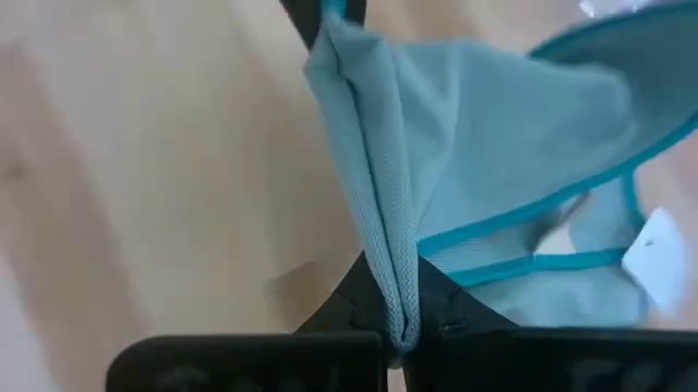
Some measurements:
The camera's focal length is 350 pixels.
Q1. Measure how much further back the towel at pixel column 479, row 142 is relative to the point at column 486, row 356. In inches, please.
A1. About 5.4 inches

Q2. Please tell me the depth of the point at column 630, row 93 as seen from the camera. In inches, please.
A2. About 7.1 inches

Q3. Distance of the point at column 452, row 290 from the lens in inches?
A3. About 2.9 inches

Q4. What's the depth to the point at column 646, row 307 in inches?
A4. About 7.8 inches

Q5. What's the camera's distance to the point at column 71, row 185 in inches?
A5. About 6.0 inches

